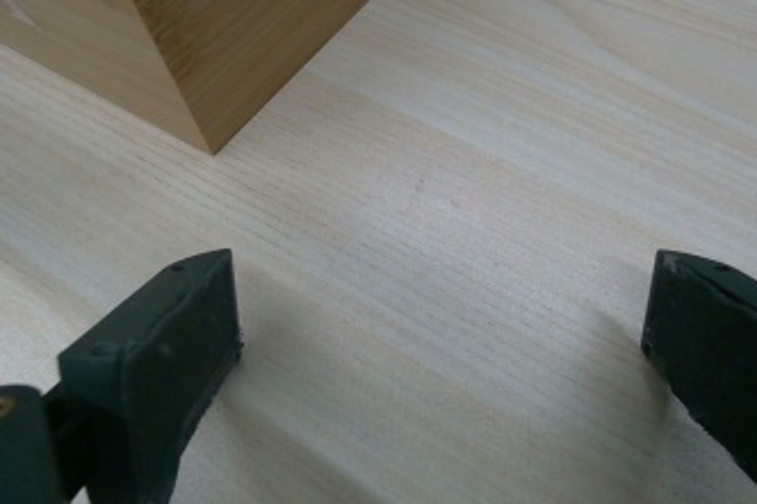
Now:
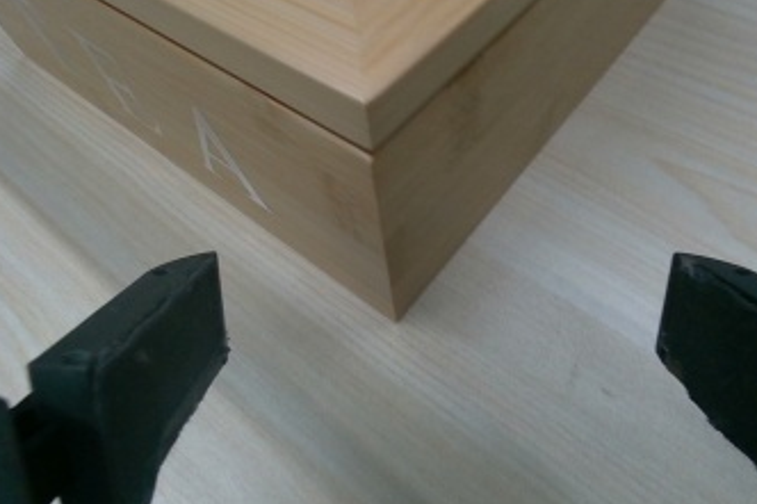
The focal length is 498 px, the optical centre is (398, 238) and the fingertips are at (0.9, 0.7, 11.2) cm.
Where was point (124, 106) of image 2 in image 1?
out of view
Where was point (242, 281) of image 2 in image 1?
[25, 129]
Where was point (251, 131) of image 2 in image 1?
out of view
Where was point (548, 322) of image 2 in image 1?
[392, 141]
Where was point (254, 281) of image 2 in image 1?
[40, 129]
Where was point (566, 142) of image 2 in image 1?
out of view
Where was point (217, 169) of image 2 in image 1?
out of view
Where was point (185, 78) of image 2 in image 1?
out of view
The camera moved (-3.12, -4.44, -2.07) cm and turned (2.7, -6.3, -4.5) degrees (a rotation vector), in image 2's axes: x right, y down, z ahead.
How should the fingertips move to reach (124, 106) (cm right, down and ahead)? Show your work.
Match in image 1: out of view, so can't triangulate
Depth by eye ≈ 18.1 cm
Right of the camera ≈ -10.1 cm
Down from the camera ≈ -4.9 cm
From the fingertips = (right, down, depth) − fingertips = (-10.1, -4.9, 18.1) − (0.9, 0.7, 11.2) = (-11.0, -5.6, 6.9) cm
Between the fingers? no
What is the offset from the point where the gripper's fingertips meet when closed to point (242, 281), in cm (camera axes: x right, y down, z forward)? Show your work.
Match in image 1: (25, 129)
Lens distortion: small
Without the rotation = (25, 129) rotated by (-2.7, 6.3, 4.5) degrees = (115, 136)
Shift in y = 136 − 281 = -145 px
Pixels from centre = 136 − 238 = -102 px
Depth = (focal length × move down − pixels from centre × move ahead) ÷ shift = (498 × (-4.44) − (-102) × (-2.07)) ÷ (-145) = (-2211.12 − 211.14) ÷ (-145) = -2422.26 ÷ (-145) = 16.7 cm
Right of the camera = (x − centre x) × depth ÷ focal length = (242 − 398) × 16.7 ÷ 498 = -5.2 cm
Down from the camera = (y − centre y) × depth ÷ focal length = (281 − 238) × 16.7 ÷ 498 = 1.4 cm
From the fingertips = (right, down, depth) − fingertips = (-5.2, 1.4, 16.7) − (0.9, 0.7, 11.2) = (-6.1, 0.7, 5.5) cm
Between the fingers? no
